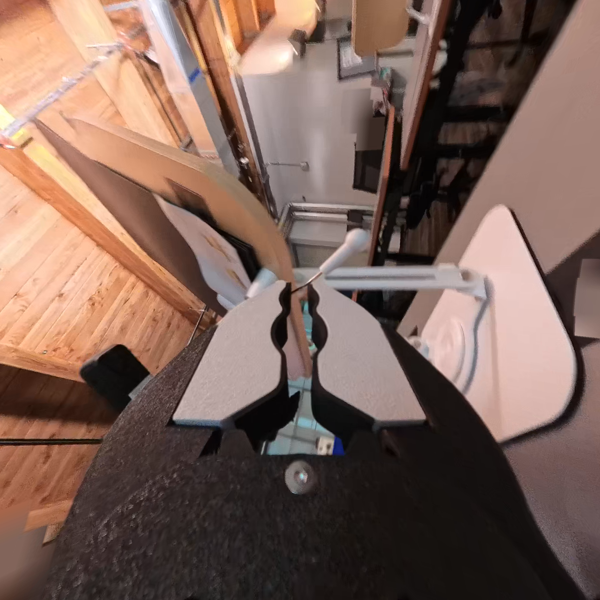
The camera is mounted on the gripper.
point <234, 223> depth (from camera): 0.15 metres
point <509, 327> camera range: 0.16 metres
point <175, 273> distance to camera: 0.41 metres
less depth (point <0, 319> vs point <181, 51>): point <0, 319>
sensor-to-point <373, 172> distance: 2.35 metres
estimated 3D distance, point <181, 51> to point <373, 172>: 2.06 metres
